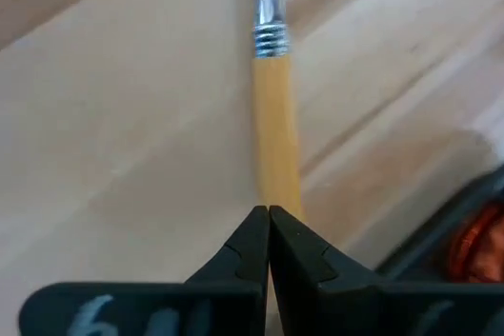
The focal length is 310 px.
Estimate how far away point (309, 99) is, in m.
0.114
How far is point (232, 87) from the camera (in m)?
0.101
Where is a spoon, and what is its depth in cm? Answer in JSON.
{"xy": [276, 127], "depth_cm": 10.8}
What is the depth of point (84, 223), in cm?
9.5
